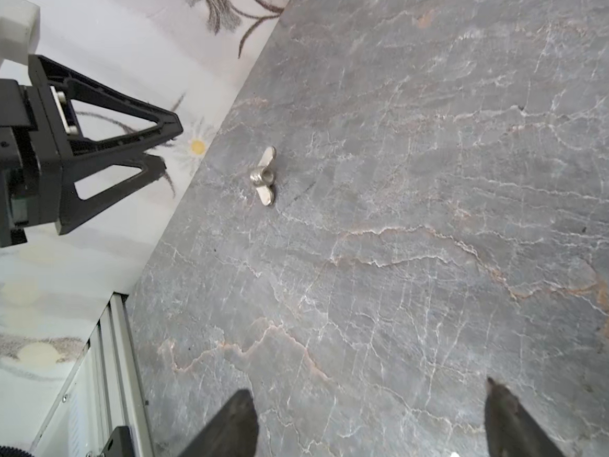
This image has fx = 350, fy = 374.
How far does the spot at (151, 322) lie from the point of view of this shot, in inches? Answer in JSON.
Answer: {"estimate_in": 18.7}
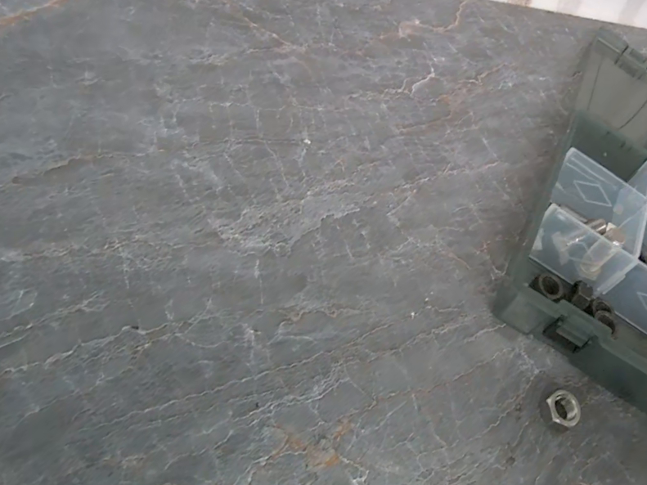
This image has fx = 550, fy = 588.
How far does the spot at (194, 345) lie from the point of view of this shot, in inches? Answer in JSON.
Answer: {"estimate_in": 12.9}
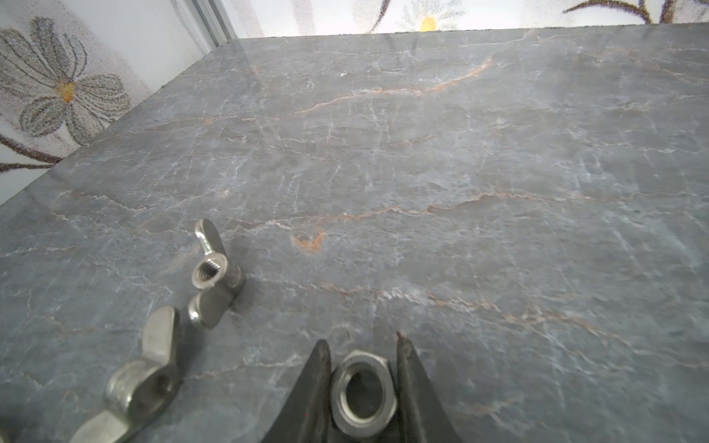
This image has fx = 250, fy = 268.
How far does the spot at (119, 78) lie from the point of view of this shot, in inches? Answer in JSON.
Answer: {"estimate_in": 11.9}
